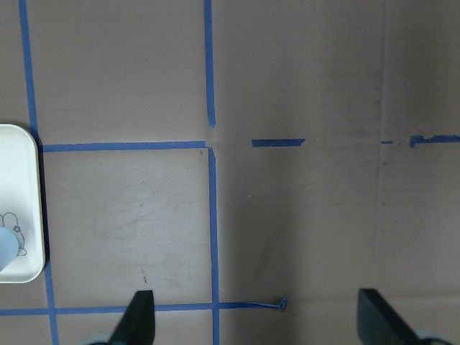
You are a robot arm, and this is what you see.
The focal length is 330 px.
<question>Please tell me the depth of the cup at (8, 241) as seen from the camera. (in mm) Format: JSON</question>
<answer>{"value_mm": 447}</answer>
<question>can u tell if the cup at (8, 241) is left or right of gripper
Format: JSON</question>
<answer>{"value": "left"}</answer>
